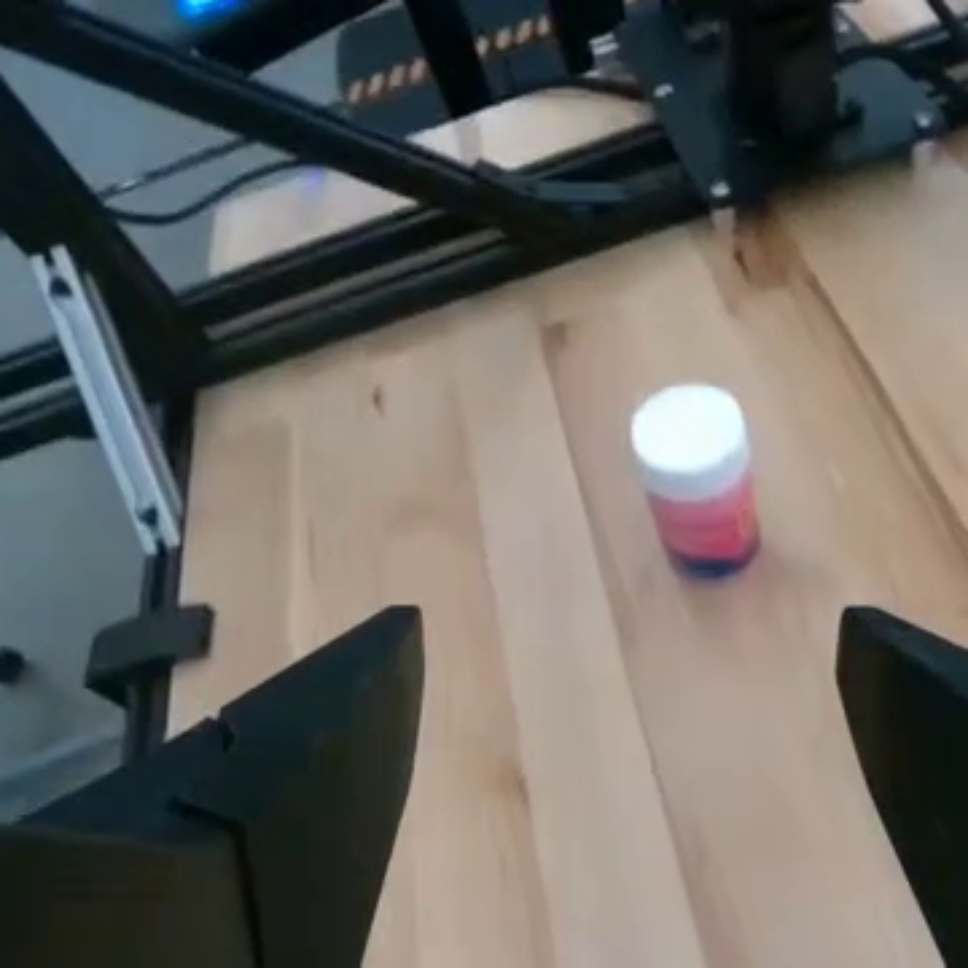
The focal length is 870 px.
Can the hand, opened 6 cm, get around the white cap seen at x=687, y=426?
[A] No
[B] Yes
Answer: [B] Yes
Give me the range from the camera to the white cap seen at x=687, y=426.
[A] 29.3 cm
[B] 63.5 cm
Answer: [A] 29.3 cm
